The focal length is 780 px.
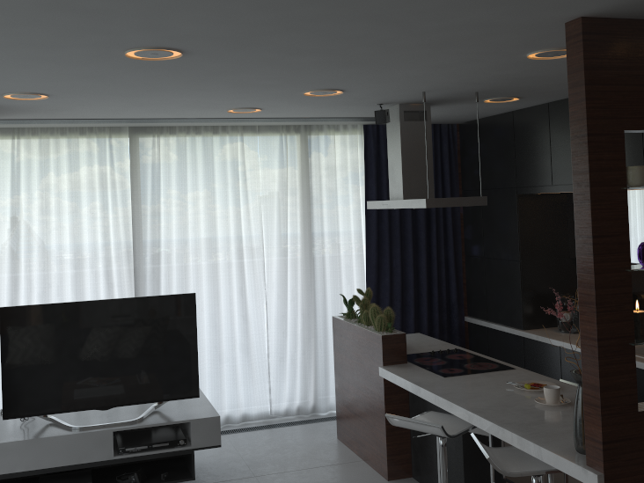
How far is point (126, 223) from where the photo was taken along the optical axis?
6.43 m

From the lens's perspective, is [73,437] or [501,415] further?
[73,437]

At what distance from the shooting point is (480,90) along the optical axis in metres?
5.01

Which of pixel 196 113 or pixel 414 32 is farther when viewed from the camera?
pixel 196 113

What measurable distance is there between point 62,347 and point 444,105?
124 inches

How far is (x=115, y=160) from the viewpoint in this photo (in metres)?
6.40

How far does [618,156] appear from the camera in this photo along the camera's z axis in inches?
121

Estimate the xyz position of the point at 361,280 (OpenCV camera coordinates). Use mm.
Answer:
(351, 344, 7030)

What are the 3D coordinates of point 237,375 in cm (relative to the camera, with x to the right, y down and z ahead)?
(-72, 114, 675)

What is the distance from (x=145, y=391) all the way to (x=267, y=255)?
193cm

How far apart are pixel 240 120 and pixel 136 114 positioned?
2.92 feet

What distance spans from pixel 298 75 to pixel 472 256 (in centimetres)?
351

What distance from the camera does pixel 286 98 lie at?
5002mm

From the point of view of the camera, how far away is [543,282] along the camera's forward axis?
21.1 ft

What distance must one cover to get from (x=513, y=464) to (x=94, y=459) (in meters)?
2.64

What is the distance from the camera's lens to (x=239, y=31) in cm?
303

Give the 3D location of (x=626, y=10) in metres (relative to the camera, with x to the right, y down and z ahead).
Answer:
(1.18, -0.89, 2.96)

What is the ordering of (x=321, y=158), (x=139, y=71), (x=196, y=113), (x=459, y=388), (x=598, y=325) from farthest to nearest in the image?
(x=321, y=158), (x=196, y=113), (x=459, y=388), (x=139, y=71), (x=598, y=325)

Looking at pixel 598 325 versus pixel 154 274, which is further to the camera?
pixel 154 274

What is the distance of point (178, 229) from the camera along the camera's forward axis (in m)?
6.55

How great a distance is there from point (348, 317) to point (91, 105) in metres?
2.47

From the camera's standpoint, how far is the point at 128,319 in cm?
514

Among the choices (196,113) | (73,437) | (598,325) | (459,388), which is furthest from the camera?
(196,113)
